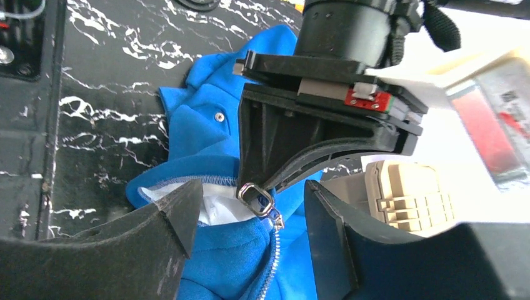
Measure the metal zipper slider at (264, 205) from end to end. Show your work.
Real span ≈ 3.9 cm
Edge pixels: (243, 185), (284, 224)
Span in the image = √((284 − 243)² + (224 − 185)²) = 57 px
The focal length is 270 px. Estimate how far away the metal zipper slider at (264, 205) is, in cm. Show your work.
Depth = focal length × real span ÷ span in the image = 270 × 3.9 ÷ 57 = 18.5 cm
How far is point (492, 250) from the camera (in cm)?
3.2
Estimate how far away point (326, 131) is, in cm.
14.9
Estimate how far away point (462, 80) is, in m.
0.10
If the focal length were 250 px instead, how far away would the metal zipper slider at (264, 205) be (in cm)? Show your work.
Depth = focal length × real span ÷ span in the image = 250 × 3.9 ÷ 57 = 17.1 cm
